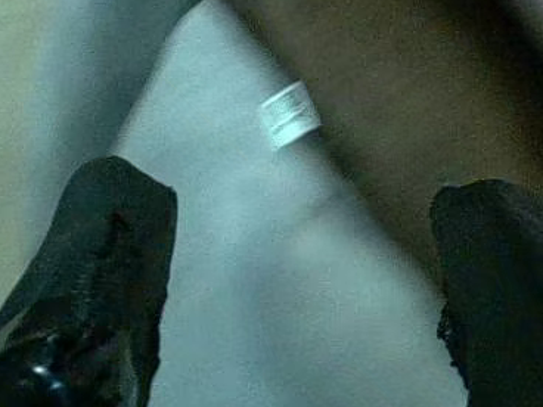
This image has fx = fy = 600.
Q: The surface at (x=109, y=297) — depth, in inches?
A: Around 2.6 inches
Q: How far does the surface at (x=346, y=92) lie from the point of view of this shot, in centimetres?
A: Around 26.4 centimetres
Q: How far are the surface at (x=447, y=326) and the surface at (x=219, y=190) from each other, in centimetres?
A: Around 14.9 centimetres
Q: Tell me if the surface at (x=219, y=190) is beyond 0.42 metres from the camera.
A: No
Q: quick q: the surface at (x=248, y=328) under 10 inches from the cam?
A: Yes
